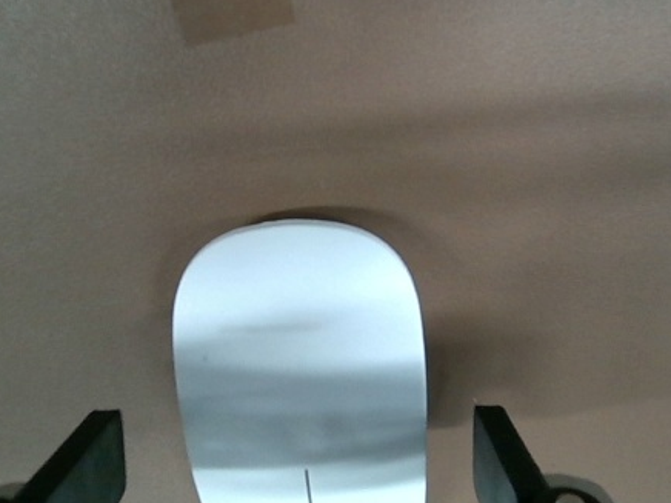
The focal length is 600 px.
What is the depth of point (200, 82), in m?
0.131
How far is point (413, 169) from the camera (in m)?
0.139
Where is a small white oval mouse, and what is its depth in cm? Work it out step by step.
Pixel: (300, 357)
Endpoints: (177, 388), (425, 388)
Apparent size = 425 − 177 = 248 px
True size ≈ 5.8 cm
Depth = focal length × true size ÷ apparent size = 600 × 5.8 ÷ 248 = 14.0 cm
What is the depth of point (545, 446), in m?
0.171
